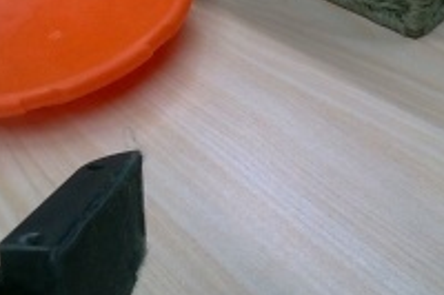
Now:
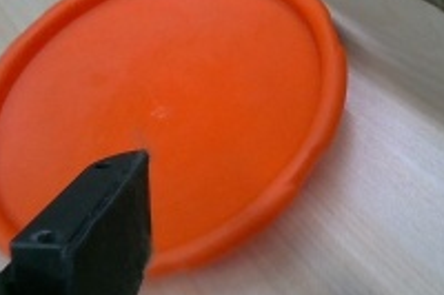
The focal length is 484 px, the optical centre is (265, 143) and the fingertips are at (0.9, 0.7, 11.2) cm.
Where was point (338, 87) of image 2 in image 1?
[185, 3]
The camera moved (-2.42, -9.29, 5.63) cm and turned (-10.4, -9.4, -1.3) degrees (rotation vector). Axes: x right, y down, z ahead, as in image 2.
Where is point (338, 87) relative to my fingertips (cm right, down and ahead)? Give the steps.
Match in image 1: (185, 3)
Lens distortion: small
With the camera's turn undone = (185, 3) rotated by (10.4, 9.4, 1.3) degrees = (267, -97)
Shift in y = -97 - 87 = -184 px
Pixels from centre = -97 - 143 = -240 px
Depth = (focal length * move down - pixels from centre * move ahead) / shift = (484 * (-9.29) - (-240) * 5.63) / (-184) = (-4496.36 - (-1351.2)) / (-184) = -3145.16 / (-184) = 17.1 cm
Right of the camera = (x - centre x) * depth / focal length = (338 - 265) * 17.1 / 484 = 2.6 cm
Down from the camera = (y - centre y) * depth / focal length = (87 - 143) * 17.1 / 484 = -2.0 cm
Offset = (right, down, depth) - fingertips = (2.6, -2.0, 17.1) - (0.9, 0.7, 11.2) = (1.7, -2.7, 5.9) cm
Between the fingers? no
